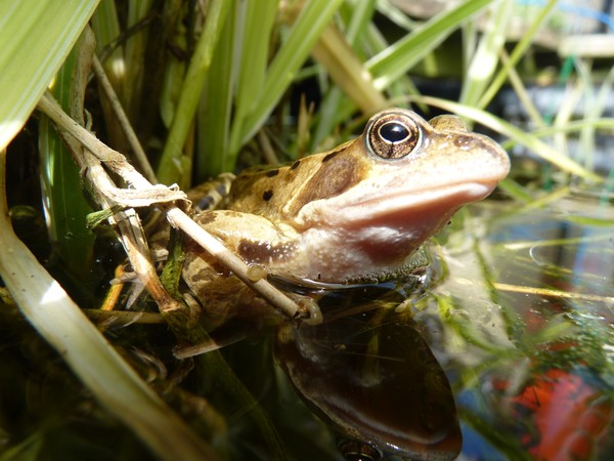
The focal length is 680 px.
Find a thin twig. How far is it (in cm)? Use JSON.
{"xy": [175, 211], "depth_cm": 9.2}
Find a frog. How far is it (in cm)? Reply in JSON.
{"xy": [345, 209], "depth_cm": 10.5}
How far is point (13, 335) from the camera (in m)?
0.08
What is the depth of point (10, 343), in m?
0.08
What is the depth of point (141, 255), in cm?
9.4
